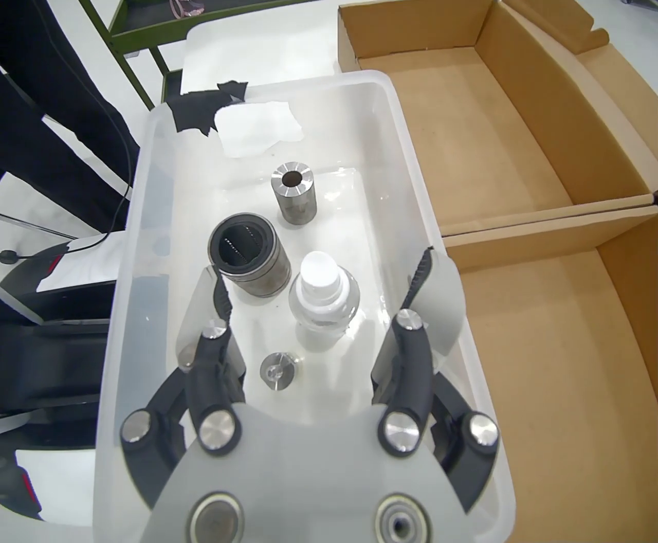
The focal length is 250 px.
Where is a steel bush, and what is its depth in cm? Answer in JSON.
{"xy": [294, 192], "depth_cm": 21.2}
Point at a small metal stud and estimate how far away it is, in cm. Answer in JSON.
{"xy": [277, 371], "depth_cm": 16.5}
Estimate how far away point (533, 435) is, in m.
0.176
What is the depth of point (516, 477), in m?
0.168
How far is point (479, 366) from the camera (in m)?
0.116
